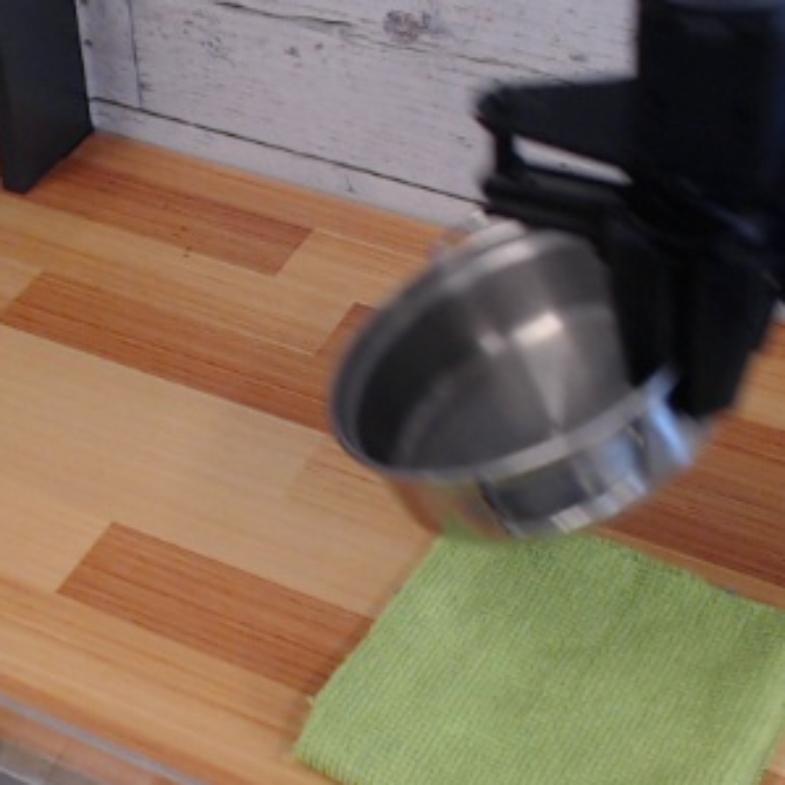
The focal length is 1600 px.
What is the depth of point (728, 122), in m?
0.302
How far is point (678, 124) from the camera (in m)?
0.308
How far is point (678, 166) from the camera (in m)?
0.315
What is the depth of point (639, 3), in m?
0.286
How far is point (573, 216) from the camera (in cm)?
34.6
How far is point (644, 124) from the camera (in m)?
0.312
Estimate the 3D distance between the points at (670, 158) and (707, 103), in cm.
1.6
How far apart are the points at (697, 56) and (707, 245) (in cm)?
5.1
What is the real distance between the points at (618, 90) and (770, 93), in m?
0.048
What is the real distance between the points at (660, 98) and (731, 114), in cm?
1.4
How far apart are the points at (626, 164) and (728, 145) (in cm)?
2.3
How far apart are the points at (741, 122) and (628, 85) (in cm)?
4.2
